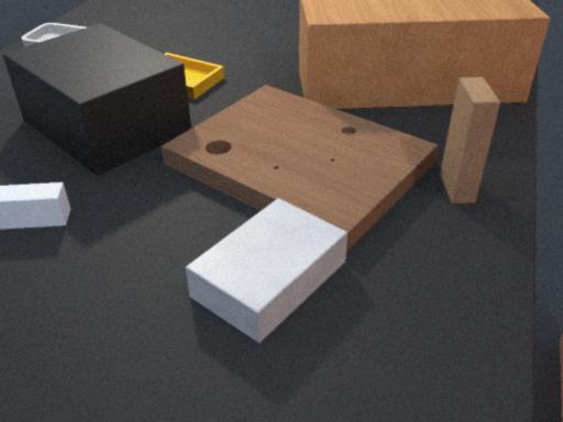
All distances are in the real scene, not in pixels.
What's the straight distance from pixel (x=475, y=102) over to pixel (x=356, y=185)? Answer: 11.8cm
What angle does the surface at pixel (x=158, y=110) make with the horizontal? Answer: 90°
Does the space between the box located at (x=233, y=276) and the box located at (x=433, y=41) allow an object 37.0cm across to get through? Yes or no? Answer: no
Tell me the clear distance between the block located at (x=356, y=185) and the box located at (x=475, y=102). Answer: 1.3cm
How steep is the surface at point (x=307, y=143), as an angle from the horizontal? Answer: 0°
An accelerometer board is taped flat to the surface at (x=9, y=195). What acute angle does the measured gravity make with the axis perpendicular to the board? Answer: 1°
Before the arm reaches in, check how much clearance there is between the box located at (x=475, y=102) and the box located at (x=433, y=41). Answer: 13.4cm
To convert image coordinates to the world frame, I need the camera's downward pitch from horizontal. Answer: 39°
